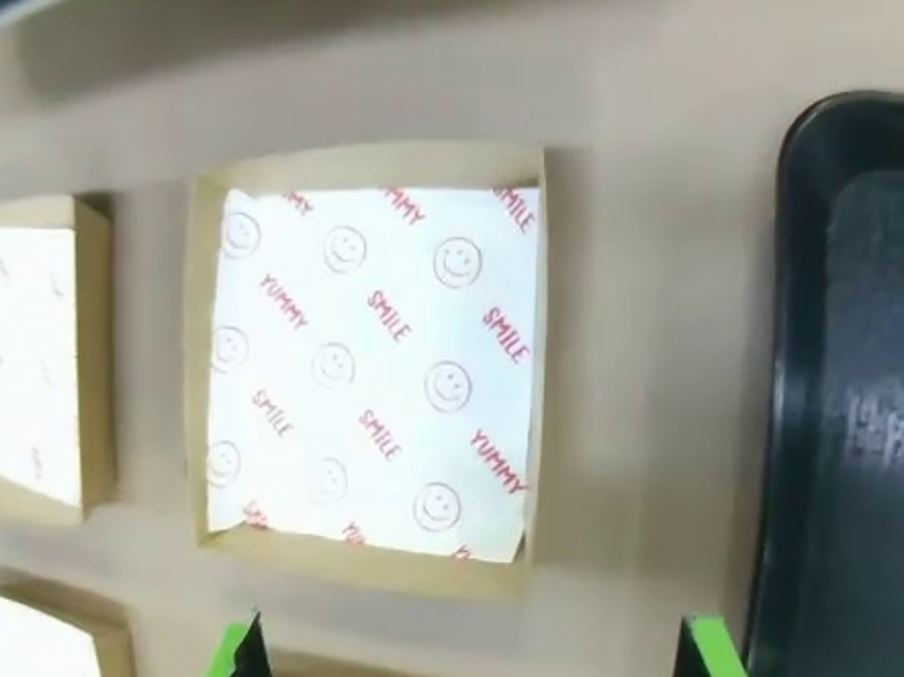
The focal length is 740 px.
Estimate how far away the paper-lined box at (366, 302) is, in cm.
26.6
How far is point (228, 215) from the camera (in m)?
0.268
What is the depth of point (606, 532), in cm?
25.1
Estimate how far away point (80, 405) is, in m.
0.289
